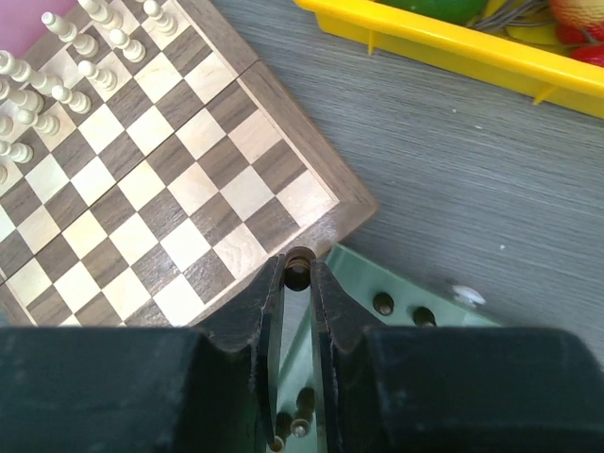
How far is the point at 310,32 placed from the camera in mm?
293

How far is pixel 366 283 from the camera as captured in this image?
280mm

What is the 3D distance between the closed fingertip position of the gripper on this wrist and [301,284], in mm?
8

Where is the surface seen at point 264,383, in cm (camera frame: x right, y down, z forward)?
(-0.8, 3.4, 7.8)

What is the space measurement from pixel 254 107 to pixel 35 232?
7.98 inches

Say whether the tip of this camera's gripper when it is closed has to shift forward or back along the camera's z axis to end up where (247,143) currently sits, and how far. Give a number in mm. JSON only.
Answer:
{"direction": "forward", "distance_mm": 122}

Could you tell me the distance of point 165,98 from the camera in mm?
282

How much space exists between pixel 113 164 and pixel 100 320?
0.398 feet

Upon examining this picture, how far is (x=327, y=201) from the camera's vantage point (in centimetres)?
26.3

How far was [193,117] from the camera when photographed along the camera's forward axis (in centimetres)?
27.8

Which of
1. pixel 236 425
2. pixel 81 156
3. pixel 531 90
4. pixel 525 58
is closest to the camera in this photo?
pixel 236 425

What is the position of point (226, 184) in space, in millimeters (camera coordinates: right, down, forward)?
(-56, -31, 273)

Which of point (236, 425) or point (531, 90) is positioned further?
point (531, 90)

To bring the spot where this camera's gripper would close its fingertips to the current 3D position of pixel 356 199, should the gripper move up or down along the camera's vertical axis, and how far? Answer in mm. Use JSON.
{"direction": "up", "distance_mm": 37}

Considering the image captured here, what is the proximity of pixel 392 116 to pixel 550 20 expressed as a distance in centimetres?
12.5

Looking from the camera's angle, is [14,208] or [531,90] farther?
[14,208]

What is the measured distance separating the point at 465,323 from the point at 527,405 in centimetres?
26.4

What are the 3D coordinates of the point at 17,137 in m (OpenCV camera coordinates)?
(-0.234, -0.073, 0.299)

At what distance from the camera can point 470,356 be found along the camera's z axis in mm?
33

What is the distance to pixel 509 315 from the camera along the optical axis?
10.49 inches

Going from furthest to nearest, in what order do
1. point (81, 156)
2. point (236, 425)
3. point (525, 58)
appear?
point (81, 156) → point (525, 58) → point (236, 425)

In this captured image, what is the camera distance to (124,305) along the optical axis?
281 mm

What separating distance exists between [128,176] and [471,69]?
267mm

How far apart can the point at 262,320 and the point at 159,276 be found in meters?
0.217

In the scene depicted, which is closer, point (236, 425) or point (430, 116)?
point (236, 425)

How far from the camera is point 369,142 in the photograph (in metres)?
0.285

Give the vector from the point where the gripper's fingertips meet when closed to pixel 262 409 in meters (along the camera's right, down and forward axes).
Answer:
(-0.006, 0.020, -0.073)
